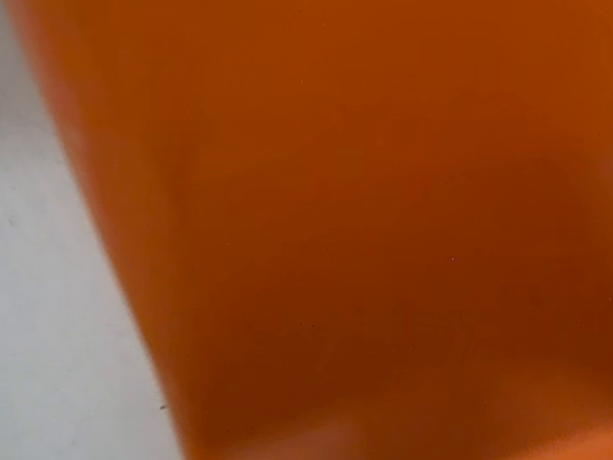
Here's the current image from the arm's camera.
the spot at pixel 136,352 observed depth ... 6.8 inches
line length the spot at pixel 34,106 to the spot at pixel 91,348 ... 2.5 inches
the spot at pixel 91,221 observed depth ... 6.0 inches
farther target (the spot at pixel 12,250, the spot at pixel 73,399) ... The spot at pixel 73,399
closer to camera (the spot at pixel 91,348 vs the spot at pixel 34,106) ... The spot at pixel 34,106
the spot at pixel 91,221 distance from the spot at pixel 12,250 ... 0.7 inches
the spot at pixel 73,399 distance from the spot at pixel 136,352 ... 0.9 inches
